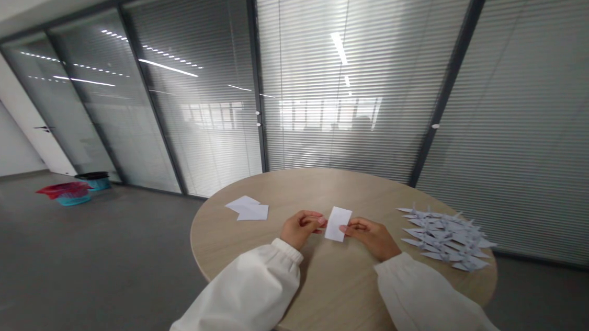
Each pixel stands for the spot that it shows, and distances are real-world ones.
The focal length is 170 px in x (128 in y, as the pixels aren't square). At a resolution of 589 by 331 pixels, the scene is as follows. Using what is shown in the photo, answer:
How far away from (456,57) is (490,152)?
26.73 inches

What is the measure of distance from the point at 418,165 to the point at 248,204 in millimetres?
1085

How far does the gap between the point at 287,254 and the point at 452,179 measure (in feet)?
4.015

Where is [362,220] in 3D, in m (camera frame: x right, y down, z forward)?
(0.144, 0.153, 0.349)

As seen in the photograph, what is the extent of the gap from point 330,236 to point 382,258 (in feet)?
0.326

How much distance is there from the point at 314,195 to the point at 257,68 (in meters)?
1.177

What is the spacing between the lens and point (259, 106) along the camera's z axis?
122.3cm

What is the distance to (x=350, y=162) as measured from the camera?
208.9 cm

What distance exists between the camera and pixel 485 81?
0.856 meters

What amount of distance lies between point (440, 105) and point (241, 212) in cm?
121.0

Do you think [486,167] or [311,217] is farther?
[486,167]

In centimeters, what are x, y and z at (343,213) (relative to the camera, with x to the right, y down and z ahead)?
(10.5, 13.6, 35.4)

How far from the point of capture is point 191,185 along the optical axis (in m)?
2.177

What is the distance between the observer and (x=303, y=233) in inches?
12.79

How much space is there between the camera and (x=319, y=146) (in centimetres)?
281.5

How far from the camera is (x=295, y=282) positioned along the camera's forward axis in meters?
0.266

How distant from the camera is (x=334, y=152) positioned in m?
2.434

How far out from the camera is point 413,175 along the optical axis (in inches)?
42.28

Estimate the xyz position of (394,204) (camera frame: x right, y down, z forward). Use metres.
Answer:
(0.349, 0.179, 0.575)
